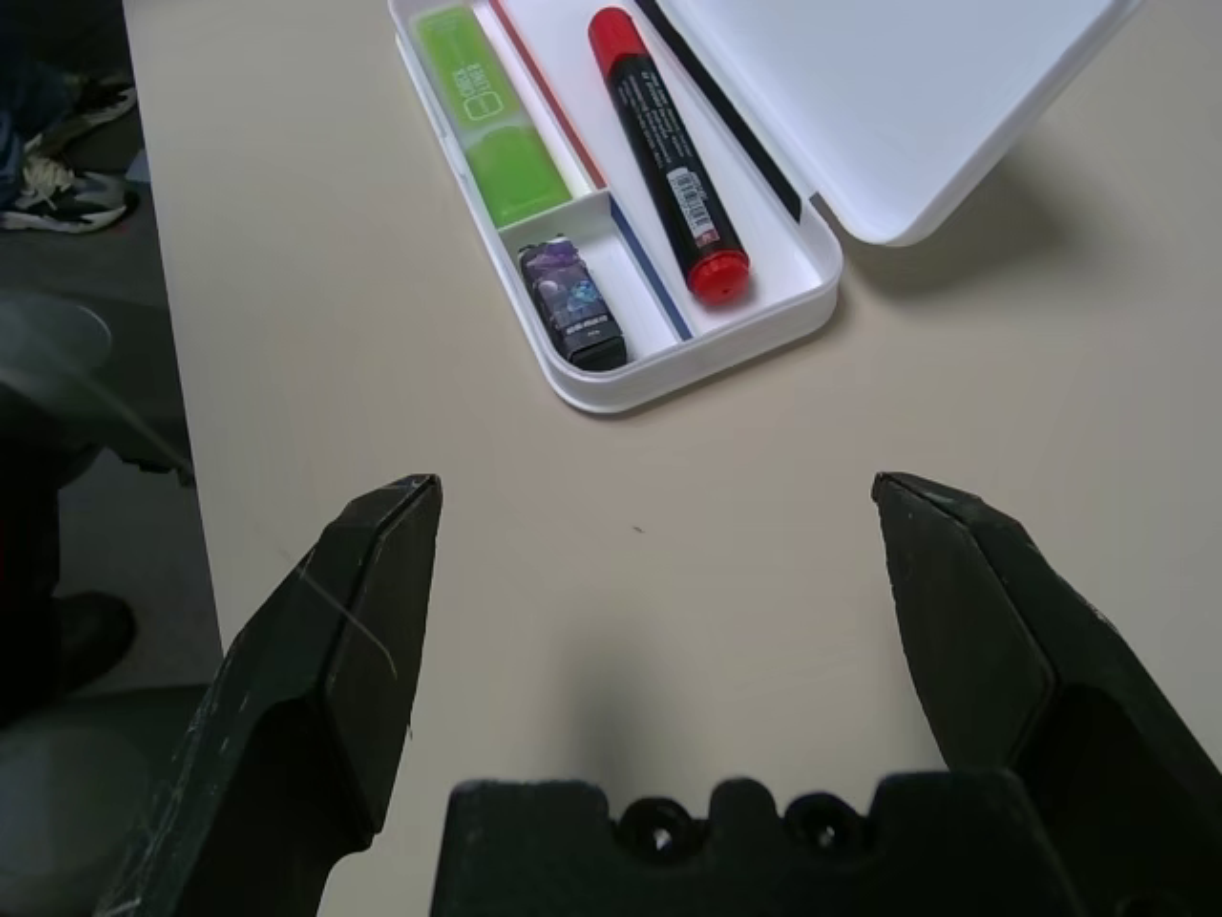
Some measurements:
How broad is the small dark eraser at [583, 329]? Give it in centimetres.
1.7 centimeters
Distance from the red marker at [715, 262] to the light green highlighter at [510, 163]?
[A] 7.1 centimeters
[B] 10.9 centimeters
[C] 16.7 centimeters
[A]
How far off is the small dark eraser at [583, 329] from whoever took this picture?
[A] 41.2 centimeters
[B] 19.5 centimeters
[B]
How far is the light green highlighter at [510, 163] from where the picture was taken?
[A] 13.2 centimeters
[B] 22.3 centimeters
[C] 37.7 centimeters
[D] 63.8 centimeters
[B]
